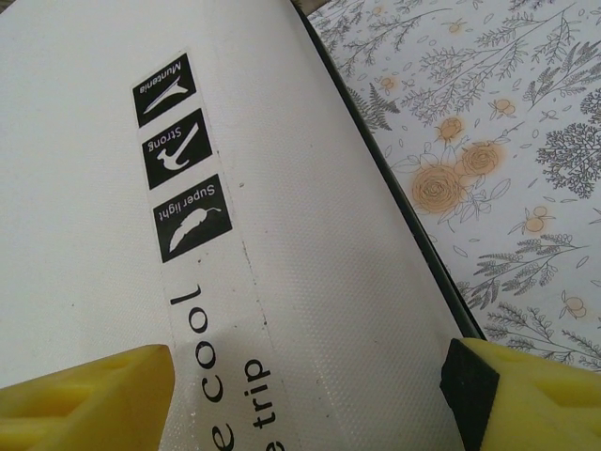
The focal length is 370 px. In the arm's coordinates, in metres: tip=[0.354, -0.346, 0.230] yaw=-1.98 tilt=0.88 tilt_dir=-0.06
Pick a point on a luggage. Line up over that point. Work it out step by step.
Luggage: at (113, 244)
Spot straight below the gripper: (313, 360)
Error right in the picture: about -0.075 m
Error up in the picture: about 0.039 m
Picture right, in the arm's axes = (cos(yaw), sin(yaw)) = (cos(-1.98), sin(-1.98)) = (-0.398, -0.917)
Picture up, in the arm's axes = (-sin(yaw), cos(yaw)) = (0.917, -0.398)
Move = error right * picture right + error up * picture up = -0.075 * (-0.398, -0.917) + 0.039 * (0.917, -0.398) = (0.066, 0.053) m
Goal = tip + move = (0.354, -0.346) + (0.066, 0.053) = (0.420, -0.293) m
Length of the move = sqrt(0.066^2 + 0.053^2) = 0.085 m
Lined up before the move (within 0.02 m)? 0.085 >= 0.02, so no
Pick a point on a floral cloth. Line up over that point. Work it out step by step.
Floral cloth: at (526, 141)
Spot straight below the gripper: (313, 360)
Error right in the picture: about 0.104 m
Error up in the picture: about 0.163 m
Picture right, in the arm's axes = (cos(yaw), sin(yaw)) = (cos(-1.98), sin(-1.98)) = (-0.398, -0.917)
Picture up, in the arm's axes = (-sin(yaw), cos(yaw)) = (0.917, -0.398)
Move = error right * picture right + error up * picture up = 0.104 * (-0.398, -0.917) + 0.163 * (0.917, -0.398) = (0.108, -0.160) m
Goal = tip + move = (0.354, -0.346) + (0.108, -0.160) = (0.462, -0.506) m
Length of the move = sqrt(0.108^2 + (-0.160)^2) = 0.193 m
Lined up before the move (within 0.02 m)? 0.193 >= 0.02, so no
